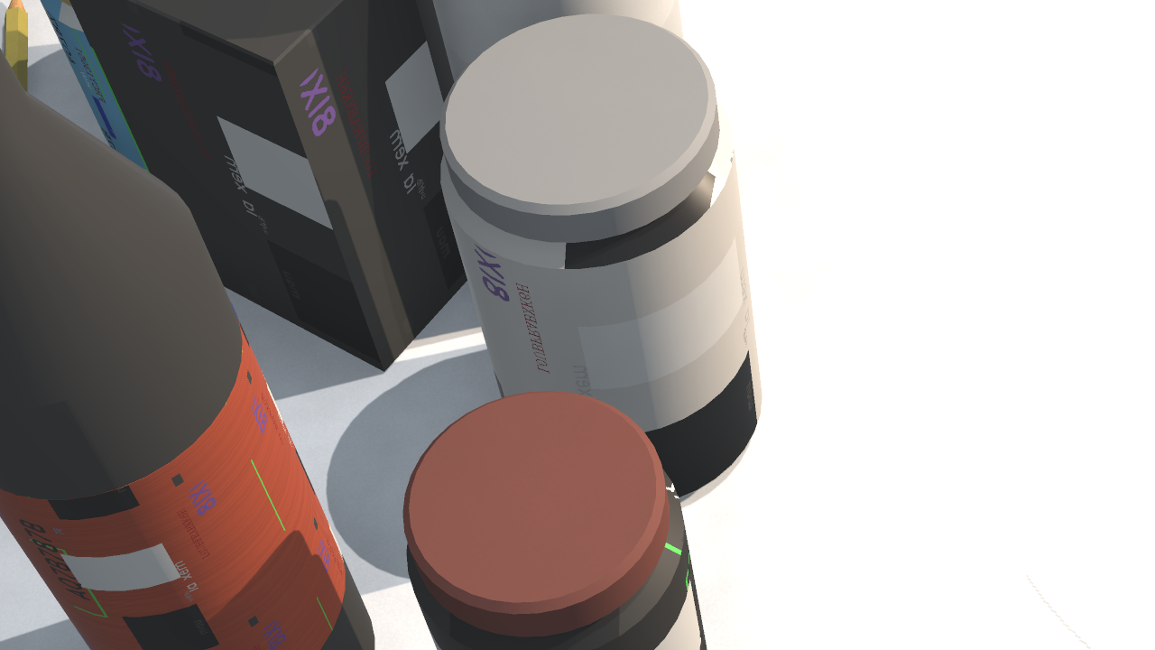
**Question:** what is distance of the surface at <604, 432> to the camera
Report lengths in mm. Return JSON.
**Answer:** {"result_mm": 492}

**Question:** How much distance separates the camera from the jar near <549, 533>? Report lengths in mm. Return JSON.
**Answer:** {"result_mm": 475}

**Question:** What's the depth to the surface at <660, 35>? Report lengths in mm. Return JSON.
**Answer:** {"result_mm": 544}

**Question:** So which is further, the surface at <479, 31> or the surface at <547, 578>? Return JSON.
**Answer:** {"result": "surface at <479, 31>"}

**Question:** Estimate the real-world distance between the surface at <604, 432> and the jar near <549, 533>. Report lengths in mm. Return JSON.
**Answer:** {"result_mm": 32}

